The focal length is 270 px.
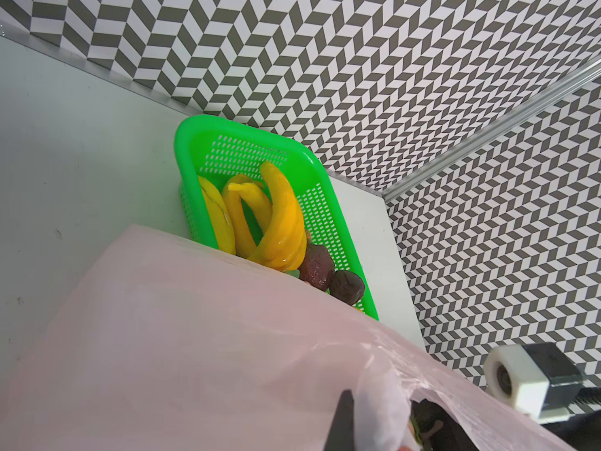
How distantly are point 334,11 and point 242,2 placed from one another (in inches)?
5.00

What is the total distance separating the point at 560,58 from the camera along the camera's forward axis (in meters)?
0.517

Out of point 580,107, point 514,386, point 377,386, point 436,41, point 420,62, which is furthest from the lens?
point 580,107

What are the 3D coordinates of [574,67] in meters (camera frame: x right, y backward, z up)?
(0.616, -0.541, 0.339)

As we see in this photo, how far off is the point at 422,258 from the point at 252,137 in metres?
0.622

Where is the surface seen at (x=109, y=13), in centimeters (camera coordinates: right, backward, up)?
(-22.6, -40.4, 23.9)

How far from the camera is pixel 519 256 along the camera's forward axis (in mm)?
611

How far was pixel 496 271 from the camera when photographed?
0.646 m

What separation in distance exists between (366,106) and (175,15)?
0.343 meters

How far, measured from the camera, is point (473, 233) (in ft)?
2.300

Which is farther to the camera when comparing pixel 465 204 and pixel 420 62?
pixel 465 204

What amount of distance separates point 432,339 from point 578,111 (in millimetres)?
666

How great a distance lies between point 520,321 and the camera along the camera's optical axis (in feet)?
1.935

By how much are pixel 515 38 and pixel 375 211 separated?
482mm

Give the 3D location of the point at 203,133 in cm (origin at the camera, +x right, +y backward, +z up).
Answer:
(-12.2, -40.0, 11.1)

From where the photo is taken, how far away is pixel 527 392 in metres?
0.138

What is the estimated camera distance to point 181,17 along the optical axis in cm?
41.2

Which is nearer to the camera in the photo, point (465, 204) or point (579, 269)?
point (579, 269)

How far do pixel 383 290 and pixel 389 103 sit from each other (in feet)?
1.371

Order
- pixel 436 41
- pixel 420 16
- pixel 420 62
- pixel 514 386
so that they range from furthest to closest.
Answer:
pixel 420 62, pixel 436 41, pixel 420 16, pixel 514 386

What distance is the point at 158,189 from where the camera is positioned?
16.76 inches

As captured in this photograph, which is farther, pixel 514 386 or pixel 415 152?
pixel 415 152

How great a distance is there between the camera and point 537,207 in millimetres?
596
